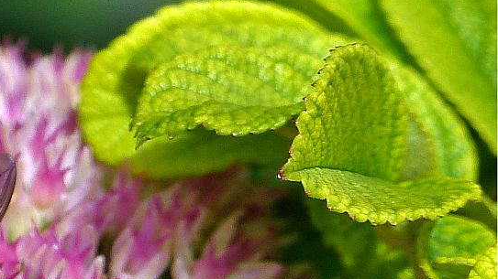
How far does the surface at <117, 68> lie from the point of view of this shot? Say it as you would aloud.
eleven centimetres

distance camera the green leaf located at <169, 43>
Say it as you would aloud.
eleven centimetres

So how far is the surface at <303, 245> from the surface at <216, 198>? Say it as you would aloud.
one centimetre

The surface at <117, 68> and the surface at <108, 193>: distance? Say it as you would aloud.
one centimetre

